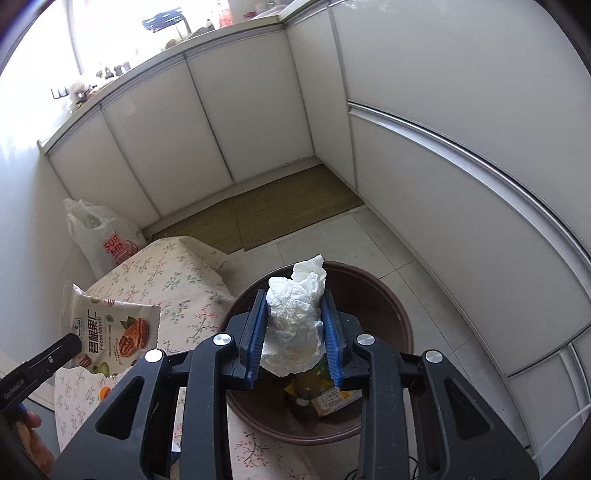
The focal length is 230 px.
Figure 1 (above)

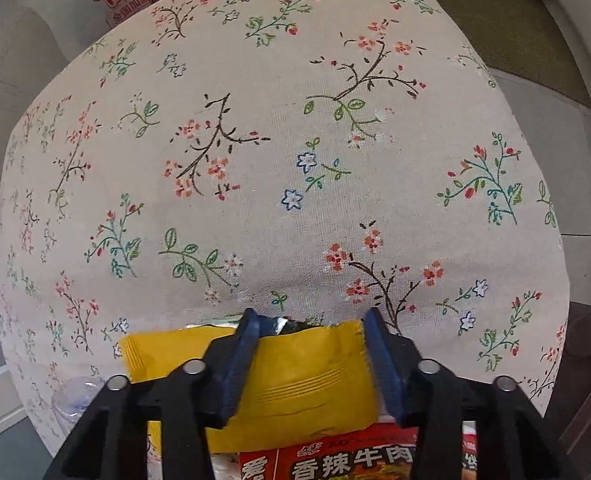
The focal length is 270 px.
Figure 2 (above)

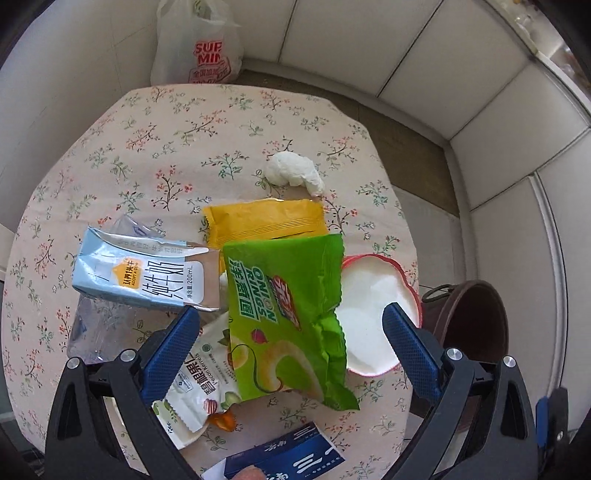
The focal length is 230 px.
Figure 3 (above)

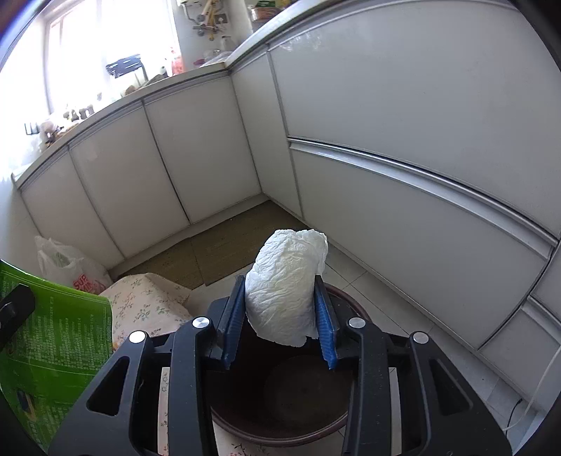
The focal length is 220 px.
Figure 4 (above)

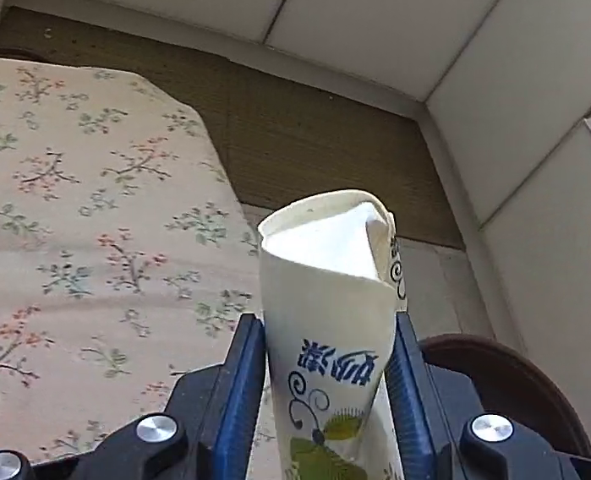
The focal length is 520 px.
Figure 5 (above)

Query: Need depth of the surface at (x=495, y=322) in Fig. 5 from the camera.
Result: 87.5 cm.
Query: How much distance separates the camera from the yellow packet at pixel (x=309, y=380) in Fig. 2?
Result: 9.7 cm.
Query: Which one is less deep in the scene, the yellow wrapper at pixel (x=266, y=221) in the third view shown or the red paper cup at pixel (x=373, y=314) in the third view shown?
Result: The red paper cup.
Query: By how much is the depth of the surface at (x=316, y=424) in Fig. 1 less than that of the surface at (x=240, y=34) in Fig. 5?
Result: 62.8 cm.
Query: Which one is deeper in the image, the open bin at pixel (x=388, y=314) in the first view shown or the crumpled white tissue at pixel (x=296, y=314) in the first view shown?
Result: The open bin.
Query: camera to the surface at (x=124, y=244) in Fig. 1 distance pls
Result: 80.2 cm.
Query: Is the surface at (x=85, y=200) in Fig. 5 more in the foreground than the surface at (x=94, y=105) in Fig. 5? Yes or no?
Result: Yes.
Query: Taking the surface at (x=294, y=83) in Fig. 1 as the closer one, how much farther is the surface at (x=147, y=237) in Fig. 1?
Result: 23.4 cm.
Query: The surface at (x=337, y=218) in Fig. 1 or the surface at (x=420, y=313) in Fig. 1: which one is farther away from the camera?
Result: The surface at (x=337, y=218) in Fig. 1.
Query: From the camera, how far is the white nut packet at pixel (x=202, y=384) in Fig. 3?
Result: 15.0 cm.
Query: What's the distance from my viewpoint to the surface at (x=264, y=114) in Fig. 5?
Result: 99.6 cm.
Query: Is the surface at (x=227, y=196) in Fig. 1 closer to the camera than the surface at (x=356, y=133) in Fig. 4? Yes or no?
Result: No.
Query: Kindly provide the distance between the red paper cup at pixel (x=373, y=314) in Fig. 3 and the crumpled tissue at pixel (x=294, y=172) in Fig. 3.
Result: 18.0 cm.
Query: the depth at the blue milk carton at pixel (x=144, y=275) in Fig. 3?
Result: 14.3 cm.
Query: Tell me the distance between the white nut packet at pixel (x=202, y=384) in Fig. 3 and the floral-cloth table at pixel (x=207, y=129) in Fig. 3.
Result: 29.8 cm.
